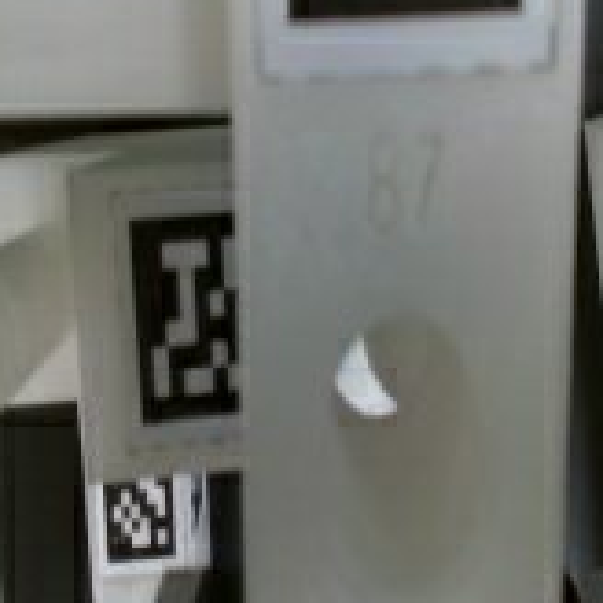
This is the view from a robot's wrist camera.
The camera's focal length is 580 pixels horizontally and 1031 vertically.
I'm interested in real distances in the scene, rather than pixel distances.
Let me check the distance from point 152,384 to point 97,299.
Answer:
About 1.2 cm, straight-line.
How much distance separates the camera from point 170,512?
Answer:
I'd say 18.2 cm.
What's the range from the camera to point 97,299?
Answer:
Depth: 10.4 cm.
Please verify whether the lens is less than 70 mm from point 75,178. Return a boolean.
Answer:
False
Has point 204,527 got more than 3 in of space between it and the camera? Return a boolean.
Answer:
True
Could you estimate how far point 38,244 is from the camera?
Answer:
Point 38,244 sits about 12.2 cm away.
